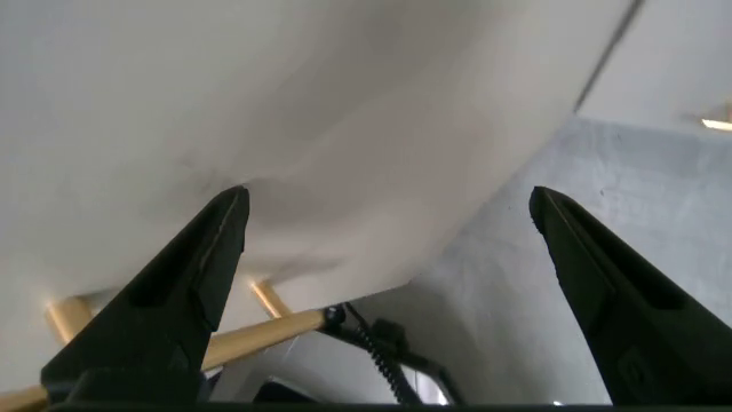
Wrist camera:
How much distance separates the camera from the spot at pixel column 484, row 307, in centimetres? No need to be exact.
72 cm
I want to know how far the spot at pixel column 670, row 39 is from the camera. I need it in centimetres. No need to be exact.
38 cm
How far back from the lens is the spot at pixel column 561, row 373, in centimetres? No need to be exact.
67 cm
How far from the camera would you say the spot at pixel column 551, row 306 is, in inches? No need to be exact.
27 in
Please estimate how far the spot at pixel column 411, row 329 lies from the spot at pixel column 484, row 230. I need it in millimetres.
248 mm
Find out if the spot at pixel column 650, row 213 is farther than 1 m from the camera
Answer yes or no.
no
